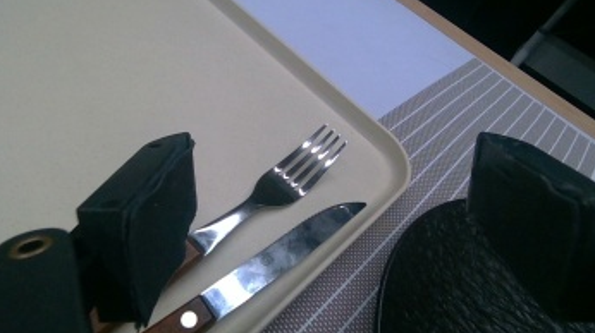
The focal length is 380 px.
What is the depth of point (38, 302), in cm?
4.8
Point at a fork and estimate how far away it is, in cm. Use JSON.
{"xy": [288, 181], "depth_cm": 21.3}
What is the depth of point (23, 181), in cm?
17.0
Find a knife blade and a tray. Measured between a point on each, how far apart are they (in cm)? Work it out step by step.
Knife blade: pixel (191, 320), depth ≈ 14.3 cm
Tray: pixel (100, 55), depth ≈ 23.9 cm
Gap in the image plane ≈ 14.9 cm
Depth gap = 23.9 - 14.3 = 9.6 cm
Distance = sqrt(gap in the image plane^2 + depth gap^2) = sqrt(14.9^2 + 9.6^2) = 17.7 cm
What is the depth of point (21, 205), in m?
0.16
